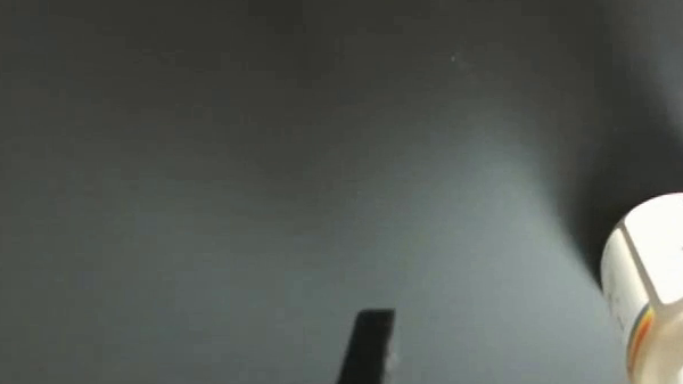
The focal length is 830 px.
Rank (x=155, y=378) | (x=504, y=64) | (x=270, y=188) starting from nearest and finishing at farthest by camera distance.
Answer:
(x=504, y=64)
(x=270, y=188)
(x=155, y=378)

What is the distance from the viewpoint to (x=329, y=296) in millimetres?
285

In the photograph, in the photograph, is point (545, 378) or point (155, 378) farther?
point (155, 378)

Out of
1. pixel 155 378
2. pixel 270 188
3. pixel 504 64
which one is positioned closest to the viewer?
pixel 504 64

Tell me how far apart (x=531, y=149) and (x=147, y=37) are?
0.400 ft

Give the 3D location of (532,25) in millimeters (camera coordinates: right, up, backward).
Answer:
(57, 50, -248)

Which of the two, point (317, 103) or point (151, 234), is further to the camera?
point (151, 234)

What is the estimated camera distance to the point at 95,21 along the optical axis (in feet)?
0.89

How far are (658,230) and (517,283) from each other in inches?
2.21

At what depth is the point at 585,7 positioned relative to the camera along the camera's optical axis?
0.24 m

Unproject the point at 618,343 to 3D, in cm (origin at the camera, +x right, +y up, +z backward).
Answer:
(9.4, -5.2, -27.2)

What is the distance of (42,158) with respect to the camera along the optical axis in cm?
28.8

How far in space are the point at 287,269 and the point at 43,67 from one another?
9.7cm

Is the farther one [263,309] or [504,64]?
[263,309]

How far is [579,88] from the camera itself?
0.820 ft

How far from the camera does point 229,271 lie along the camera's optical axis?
0.947 feet

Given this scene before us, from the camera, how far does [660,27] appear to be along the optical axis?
241 millimetres

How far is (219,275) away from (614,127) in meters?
0.14

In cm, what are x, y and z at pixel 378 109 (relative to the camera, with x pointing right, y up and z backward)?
(1.2, 2.5, -26.3)

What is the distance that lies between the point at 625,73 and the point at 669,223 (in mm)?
48

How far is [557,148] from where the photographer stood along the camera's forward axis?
257 millimetres

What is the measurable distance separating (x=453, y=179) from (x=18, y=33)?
5.49 inches

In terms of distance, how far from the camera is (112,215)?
0.950ft
